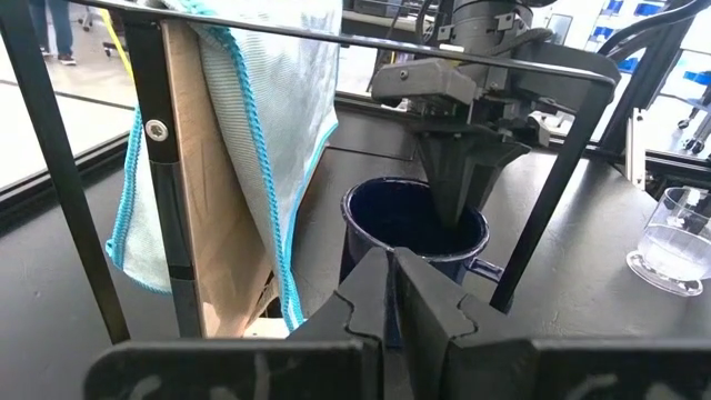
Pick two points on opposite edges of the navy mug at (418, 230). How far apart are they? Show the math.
Real span ≈ 9.4 cm
Edge pixels: (346, 229), (487, 232)
Span in pixels = √((487 − 346)² + (232 − 229)²) = 141 px
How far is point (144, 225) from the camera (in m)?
0.185
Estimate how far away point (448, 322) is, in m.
0.063
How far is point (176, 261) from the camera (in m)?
0.148
